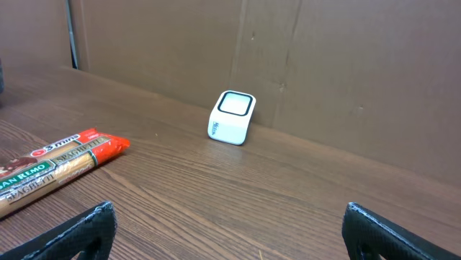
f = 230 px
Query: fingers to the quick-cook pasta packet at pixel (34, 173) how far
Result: Around 0.346 m, I'd say.
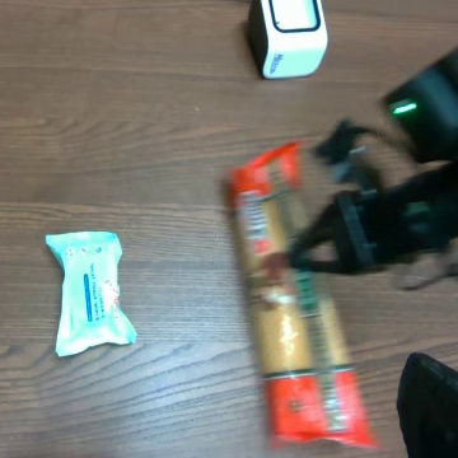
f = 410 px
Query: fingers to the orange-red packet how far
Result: Around 0.313 m, I'd say.
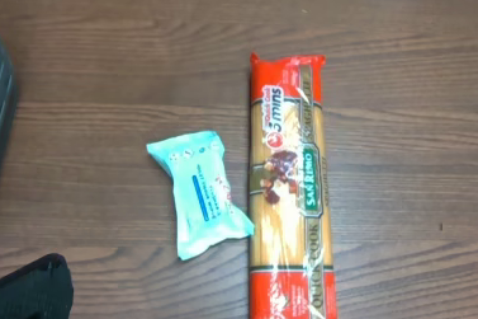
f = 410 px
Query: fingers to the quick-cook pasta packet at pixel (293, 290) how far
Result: Around 0.313 m, I'd say.
